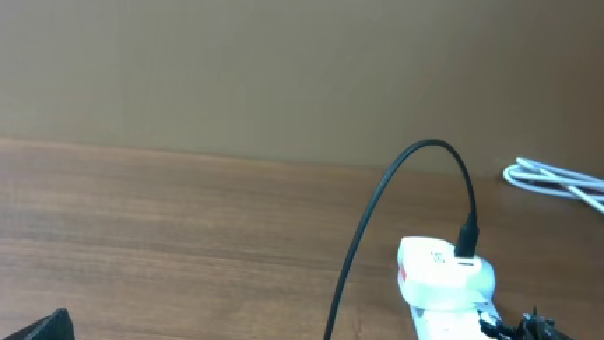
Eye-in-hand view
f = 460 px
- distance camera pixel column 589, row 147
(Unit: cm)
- 64.0 centimeters
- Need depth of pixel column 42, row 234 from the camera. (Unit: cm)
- 42.5 centimeters
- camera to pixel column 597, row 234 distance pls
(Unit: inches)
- 21.2 inches
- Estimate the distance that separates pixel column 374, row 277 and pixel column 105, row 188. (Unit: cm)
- 32.0 centimeters
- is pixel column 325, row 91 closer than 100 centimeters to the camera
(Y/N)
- Y
